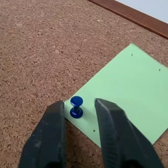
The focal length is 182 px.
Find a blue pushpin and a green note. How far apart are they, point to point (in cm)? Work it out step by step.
Blue pushpin: at (76, 107), depth ≈ 9.9 cm
Green note: at (138, 89), depth ≈ 11.5 cm
Gap in the image plane ≈ 4.2 cm
Depth gap = 11.5 - 9.9 = 1.6 cm
Distance = √(gap in the image plane² + depth gap²) = √(4.2² + 1.6²) = 4.5 cm
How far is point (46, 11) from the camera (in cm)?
18.2
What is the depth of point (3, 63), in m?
0.134
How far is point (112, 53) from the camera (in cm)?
13.7
